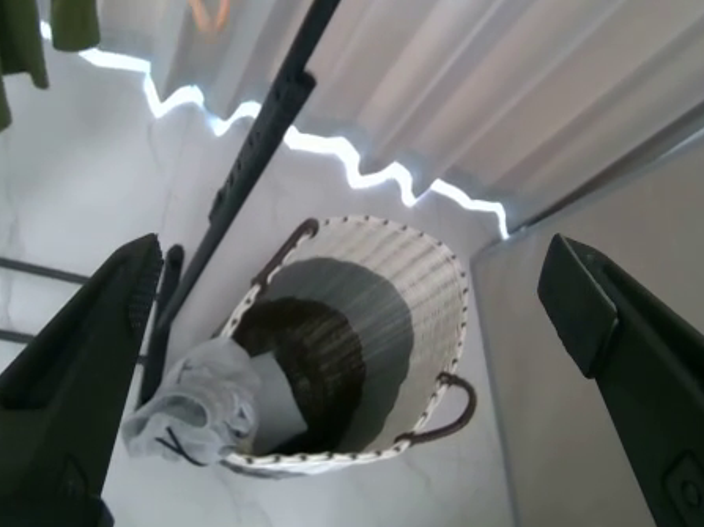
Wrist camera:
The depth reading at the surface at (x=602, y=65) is 1.27m.
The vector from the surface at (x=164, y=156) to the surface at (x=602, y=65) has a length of 1.09m.
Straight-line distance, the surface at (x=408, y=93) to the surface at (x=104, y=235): 0.84m.
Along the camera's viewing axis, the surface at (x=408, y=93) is 1.36m out.
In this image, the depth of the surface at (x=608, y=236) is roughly 1.26m.
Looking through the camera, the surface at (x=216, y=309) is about 1.13m away.
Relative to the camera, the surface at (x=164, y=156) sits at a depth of 1.23m.
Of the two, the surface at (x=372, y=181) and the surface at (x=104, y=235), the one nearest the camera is the surface at (x=104, y=235).
